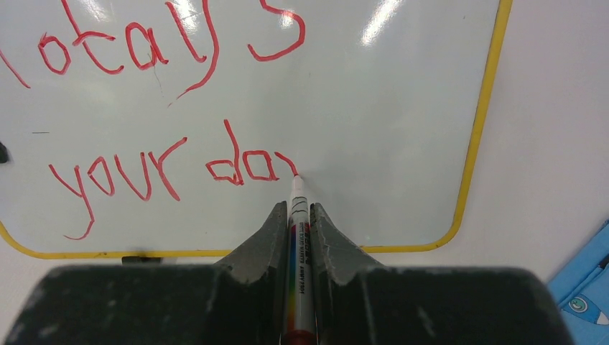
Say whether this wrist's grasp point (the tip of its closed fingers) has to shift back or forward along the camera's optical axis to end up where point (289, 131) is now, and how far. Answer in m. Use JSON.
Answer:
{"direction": "forward", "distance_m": 0.042}

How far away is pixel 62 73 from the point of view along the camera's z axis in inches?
7.12

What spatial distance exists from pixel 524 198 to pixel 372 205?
6.39 inches

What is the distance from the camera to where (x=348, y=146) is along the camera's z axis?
19.5 centimetres

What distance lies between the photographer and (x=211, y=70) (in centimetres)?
17.6

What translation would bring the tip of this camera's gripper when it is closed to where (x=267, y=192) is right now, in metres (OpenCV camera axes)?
(-0.023, -0.004, 0.064)

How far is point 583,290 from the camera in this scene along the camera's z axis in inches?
9.22

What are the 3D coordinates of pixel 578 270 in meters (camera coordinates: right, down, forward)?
(0.219, 0.077, 0.244)

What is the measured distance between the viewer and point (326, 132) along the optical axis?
19.1 centimetres

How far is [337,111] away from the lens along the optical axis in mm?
185

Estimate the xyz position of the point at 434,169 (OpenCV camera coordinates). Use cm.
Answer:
(8.6, -0.3, 20.1)

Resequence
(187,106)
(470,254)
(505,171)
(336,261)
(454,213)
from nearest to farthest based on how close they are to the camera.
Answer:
(336,261) < (187,106) < (454,213) < (470,254) < (505,171)

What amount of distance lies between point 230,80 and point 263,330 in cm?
14.7

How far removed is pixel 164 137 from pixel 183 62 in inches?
1.98

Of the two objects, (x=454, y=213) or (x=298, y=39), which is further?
(x=454, y=213)

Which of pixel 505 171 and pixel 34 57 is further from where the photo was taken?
pixel 505 171

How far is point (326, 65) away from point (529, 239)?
0.758 ft

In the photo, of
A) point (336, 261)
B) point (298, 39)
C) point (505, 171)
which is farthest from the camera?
point (505, 171)

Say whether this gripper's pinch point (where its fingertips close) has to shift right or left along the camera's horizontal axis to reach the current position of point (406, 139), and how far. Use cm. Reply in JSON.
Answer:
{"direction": "right", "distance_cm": 6.5}

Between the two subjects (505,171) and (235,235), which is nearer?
(235,235)

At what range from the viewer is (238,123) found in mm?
191

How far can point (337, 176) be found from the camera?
0.675 feet

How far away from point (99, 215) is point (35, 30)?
0.12 m

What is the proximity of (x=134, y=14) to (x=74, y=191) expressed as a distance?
0.14 metres

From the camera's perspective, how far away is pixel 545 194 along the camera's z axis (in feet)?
0.91

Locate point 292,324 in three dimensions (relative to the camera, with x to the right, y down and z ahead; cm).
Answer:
(-0.3, 4.0, 8.2)

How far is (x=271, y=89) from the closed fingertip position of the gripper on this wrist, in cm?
7.4
